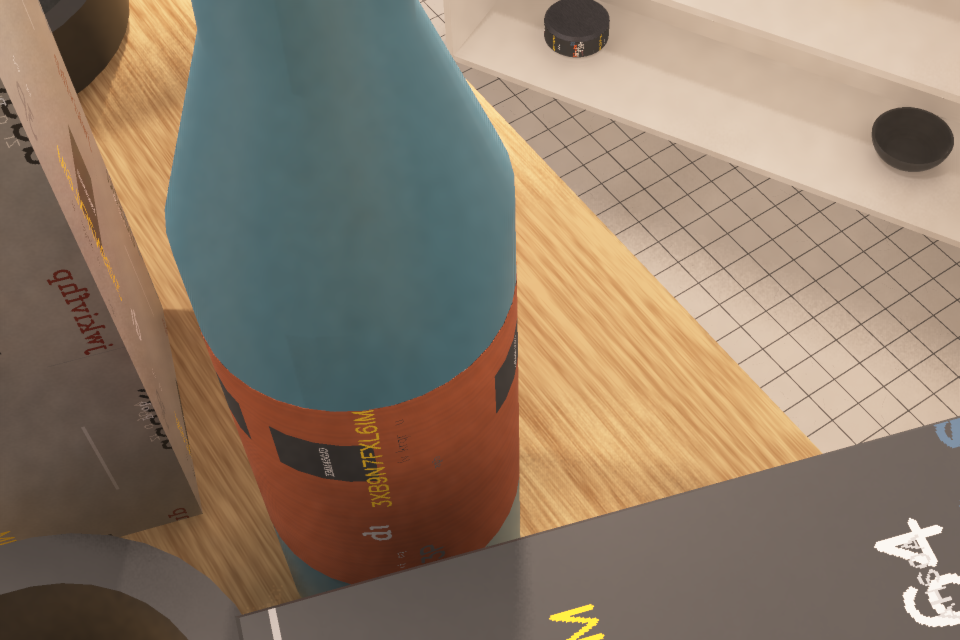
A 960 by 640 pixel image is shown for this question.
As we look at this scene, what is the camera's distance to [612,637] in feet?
0.714

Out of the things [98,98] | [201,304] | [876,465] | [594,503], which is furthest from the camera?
[98,98]

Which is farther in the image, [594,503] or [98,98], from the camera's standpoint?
[98,98]

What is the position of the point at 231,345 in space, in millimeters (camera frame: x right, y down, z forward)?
(-42, 4, 214)

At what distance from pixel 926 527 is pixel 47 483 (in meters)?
0.198

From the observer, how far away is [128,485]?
31.5 centimetres

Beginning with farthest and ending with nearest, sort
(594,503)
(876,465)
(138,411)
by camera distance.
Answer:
(594,503), (138,411), (876,465)

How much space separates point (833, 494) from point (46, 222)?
0.153 metres

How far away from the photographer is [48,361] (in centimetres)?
26.9

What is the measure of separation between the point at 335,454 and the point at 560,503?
11.6cm

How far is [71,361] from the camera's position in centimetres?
27.1

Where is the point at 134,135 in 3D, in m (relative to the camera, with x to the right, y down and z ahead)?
(-0.113, -0.060, 0.418)

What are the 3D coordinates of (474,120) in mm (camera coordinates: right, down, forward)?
(-1, -32, 203)

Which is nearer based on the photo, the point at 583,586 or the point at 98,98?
the point at 583,586

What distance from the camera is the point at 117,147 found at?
1.362 feet

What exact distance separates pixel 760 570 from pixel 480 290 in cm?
7.0

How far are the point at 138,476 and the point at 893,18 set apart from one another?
49.24 inches

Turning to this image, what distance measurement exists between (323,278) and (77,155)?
108 mm

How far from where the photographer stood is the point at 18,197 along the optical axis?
0.754 feet

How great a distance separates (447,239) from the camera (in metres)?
0.199

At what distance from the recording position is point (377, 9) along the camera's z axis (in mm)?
172

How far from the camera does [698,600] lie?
0.221m
